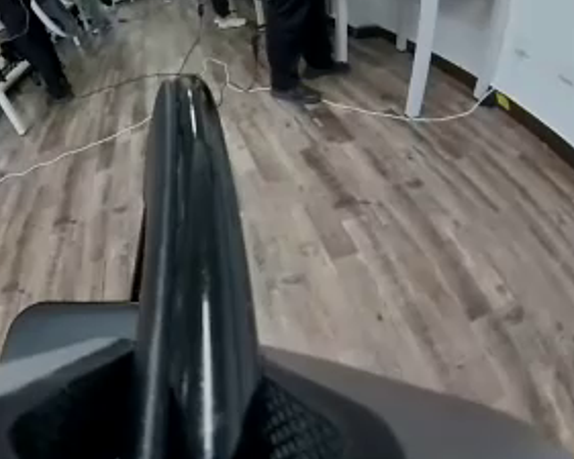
<question>hey which is further back, point (264, 198) or point (368, 284)
1: point (368, 284) 2: point (264, 198)</question>
<answer>2</answer>
<question>hey which is further back, point (350, 17) or point (1, 221)
1: point (1, 221) 2: point (350, 17)</question>
<answer>2</answer>
<question>hey which is further back, point (260, 39) or point (409, 262)
1: point (409, 262) 2: point (260, 39)</question>
<answer>2</answer>
<question>From the viewpoint of this shot, is point (274, 123) under 3 ft away?
1: Yes 2: No</question>
<answer>2</answer>
